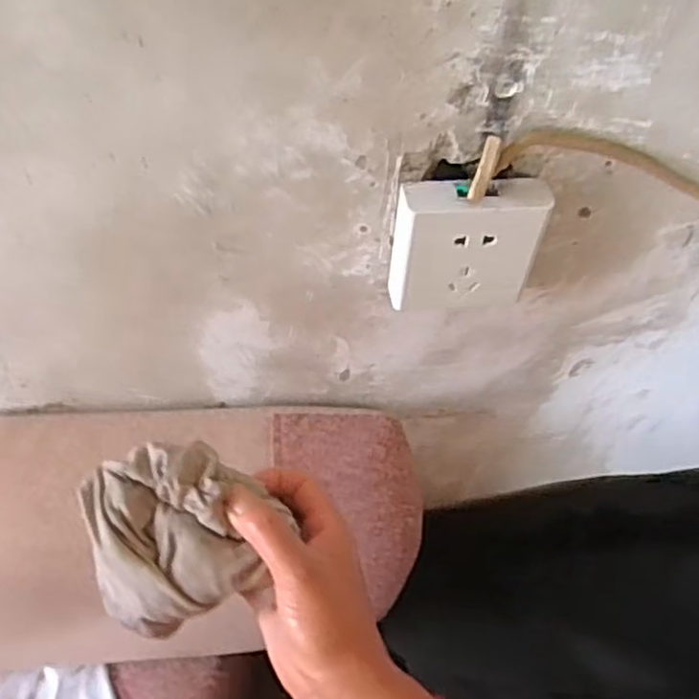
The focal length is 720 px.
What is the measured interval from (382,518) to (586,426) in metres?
0.265

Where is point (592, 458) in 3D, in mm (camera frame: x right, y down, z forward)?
(252, 113, 745)

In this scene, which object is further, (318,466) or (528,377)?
(528,377)

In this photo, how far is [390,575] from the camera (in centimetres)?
56.9

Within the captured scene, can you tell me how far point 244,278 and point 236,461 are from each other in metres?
0.149

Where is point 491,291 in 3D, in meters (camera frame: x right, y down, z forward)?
(0.095, -0.039, 0.478)

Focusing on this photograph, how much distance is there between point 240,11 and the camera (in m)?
0.328

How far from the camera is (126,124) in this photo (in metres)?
0.370

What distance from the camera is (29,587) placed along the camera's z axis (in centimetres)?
54.3

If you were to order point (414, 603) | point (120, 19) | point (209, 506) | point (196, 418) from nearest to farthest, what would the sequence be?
point (120, 19) → point (209, 506) → point (196, 418) → point (414, 603)

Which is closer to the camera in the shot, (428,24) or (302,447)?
(428,24)

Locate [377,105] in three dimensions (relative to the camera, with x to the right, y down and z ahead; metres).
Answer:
(0.015, -0.127, 0.376)

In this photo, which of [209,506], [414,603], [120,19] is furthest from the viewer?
[414,603]

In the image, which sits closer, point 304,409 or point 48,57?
point 48,57

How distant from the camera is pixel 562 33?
356 millimetres

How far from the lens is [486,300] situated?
0.490 m

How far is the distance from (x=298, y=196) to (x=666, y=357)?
36.8 centimetres

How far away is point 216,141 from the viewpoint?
0.385 m

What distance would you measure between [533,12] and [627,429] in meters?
0.476

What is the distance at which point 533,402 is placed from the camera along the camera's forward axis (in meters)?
0.650

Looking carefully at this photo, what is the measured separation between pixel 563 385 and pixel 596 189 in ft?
0.759

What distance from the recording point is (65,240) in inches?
17.16

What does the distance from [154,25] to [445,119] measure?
15.5 centimetres
